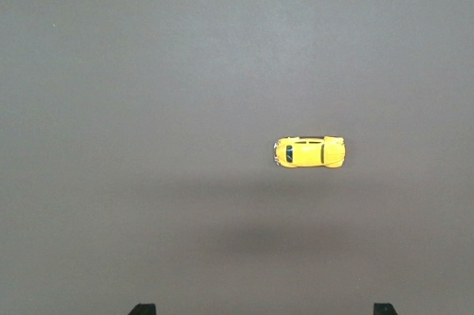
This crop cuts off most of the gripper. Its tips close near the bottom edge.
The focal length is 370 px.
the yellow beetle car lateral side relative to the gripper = Right.
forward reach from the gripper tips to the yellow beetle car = 39.1 centimeters.
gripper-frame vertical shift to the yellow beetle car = Up 5.6 centimeters.
